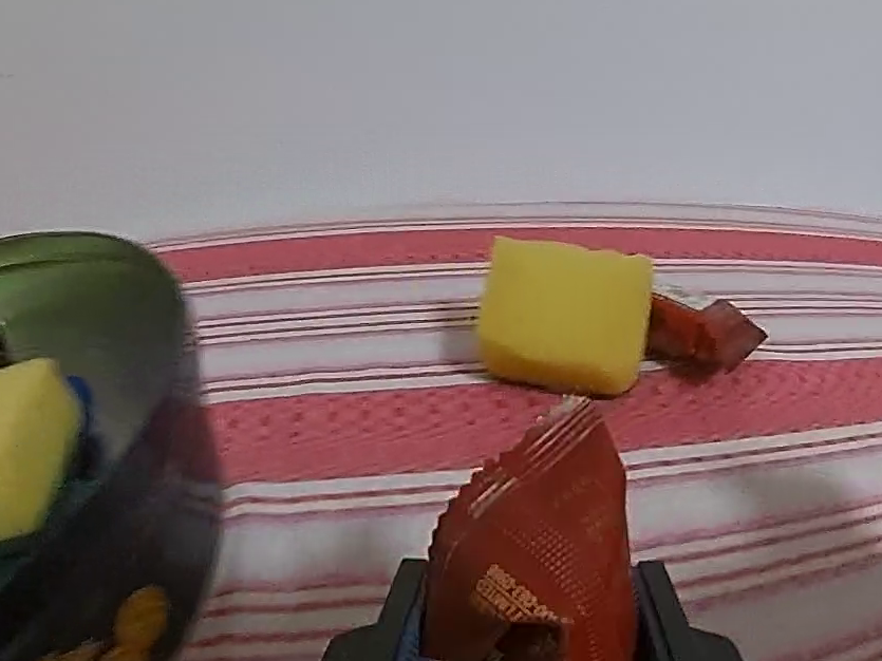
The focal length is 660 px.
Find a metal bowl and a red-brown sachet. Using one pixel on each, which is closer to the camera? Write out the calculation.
Metal bowl: pixel (83, 578), depth ~ 11.2 cm
Red-brown sachet: pixel (529, 625), depth ~ 9.1 cm
Compare the depths: 9.1 < 11.2
Answer: red-brown sachet
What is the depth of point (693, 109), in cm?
41.7
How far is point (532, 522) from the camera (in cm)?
9.5
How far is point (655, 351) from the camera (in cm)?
28.9
